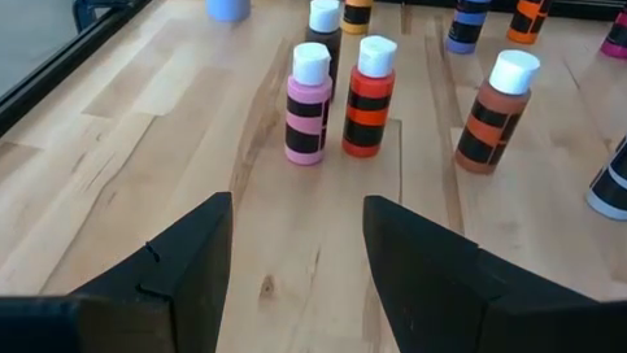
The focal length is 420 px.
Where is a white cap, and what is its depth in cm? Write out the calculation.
Position in the image: (514, 66)
Endpoints: (505, 92), (523, 50)
Span in pixels = √((523 − 505)² + (92 − 50)²) = 46 px
Actual span ≈ 3.2 cm
Distance = focal length × actual span / span in pixels = 420 × 3.2 / 46 = 29.2 cm
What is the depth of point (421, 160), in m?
0.357
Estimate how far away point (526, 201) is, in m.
0.321
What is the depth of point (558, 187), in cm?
33.1
